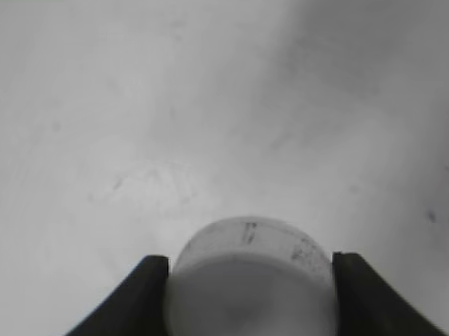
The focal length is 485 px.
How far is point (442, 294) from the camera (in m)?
0.20
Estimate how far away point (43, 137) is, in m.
0.19
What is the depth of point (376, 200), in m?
0.20
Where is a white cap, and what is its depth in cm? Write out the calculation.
Pixel: (252, 300)
Endpoints: (164, 302), (335, 302)
Apparent size = 335 - 164 = 171 px
Real size ~ 3.6 cm
Distance = focal length * real size / apparent size = 485 * 3.6 / 171 = 10.2 cm
